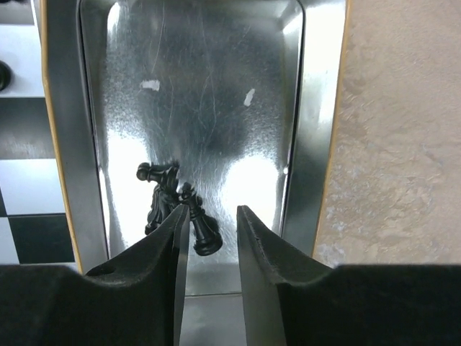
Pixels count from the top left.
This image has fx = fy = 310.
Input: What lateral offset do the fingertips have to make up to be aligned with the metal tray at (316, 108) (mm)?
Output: Maybe 52 millimeters to the right.
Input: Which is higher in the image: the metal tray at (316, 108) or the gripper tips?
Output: In the image, the metal tray at (316, 108) appears higher than the gripper tips.
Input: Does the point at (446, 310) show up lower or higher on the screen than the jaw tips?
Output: The point at (446, 310) is lower in the photo.
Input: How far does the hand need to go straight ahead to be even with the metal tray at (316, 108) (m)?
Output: Looks like 0.044 meters.
